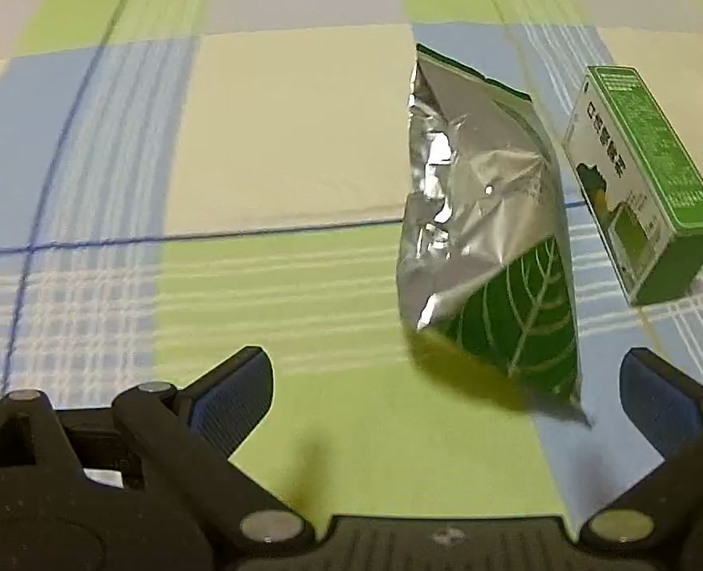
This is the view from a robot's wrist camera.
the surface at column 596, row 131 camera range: 274 mm
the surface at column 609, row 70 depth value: 271 mm
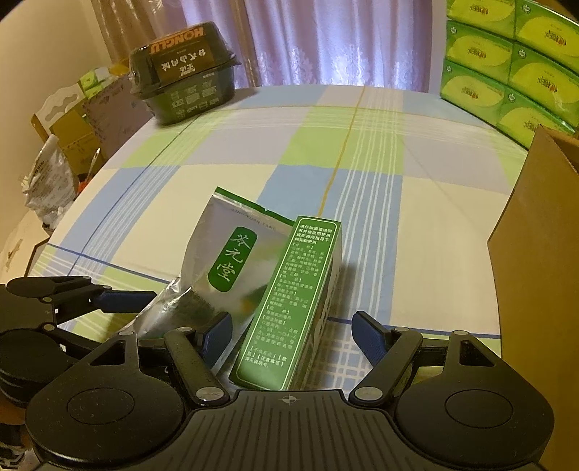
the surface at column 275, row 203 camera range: 272 mm
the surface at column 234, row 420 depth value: 49 mm
